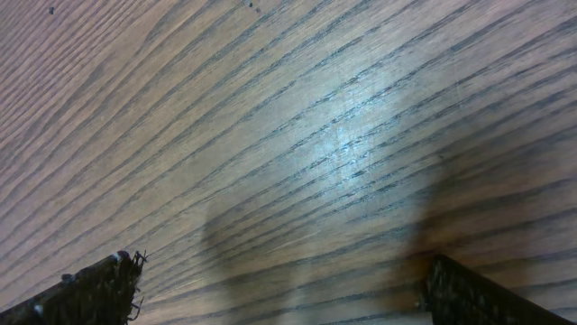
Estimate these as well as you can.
If you stretched a string from the spot at (426, 216) straight to the spot at (222, 175), how long would it be, in m? ~0.080 m
Looking at this photo, what's the depth of the spot at (365, 55), in m? ~0.102 m
Q: distance between the spot at (451, 193) and the spot at (43, 88), in m? ~0.209 m
